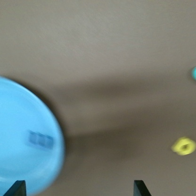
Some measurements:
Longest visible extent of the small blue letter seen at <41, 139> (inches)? 1.6
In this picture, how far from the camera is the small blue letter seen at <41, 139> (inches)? 11.0
